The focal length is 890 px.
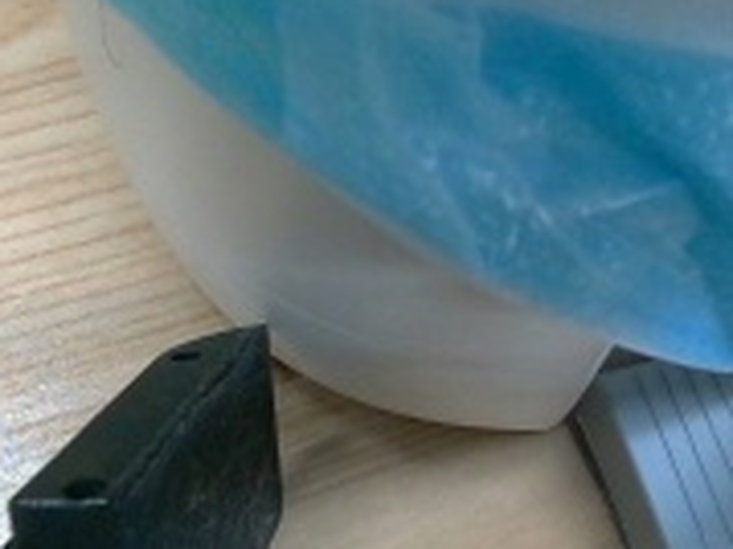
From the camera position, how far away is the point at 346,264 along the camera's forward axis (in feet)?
0.311

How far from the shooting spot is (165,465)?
68mm

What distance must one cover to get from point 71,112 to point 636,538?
10.1 cm

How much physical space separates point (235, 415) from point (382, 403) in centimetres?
3.1

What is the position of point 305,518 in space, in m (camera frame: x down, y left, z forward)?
(0.029, 0.007, 0.106)

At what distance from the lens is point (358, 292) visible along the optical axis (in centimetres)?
9.4

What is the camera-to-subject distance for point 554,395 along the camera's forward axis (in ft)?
0.344

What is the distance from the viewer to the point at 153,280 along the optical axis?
12.5cm

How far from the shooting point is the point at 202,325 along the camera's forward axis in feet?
0.397

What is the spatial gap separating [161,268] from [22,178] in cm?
2.5

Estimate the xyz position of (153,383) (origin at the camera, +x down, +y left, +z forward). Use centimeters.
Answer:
(1.0, 1.8, 8.0)

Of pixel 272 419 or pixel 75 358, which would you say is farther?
pixel 75 358

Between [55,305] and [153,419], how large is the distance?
54mm

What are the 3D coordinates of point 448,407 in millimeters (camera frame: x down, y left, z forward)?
(16, -10, 106)

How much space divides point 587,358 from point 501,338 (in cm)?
1.3

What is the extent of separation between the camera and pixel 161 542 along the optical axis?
0.216 ft

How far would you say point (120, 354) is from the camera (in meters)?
0.118

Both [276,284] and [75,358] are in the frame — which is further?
[75,358]

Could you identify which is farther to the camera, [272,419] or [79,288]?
[79,288]

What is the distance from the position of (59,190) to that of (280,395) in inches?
1.77

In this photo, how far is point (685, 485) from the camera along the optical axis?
0.332 feet
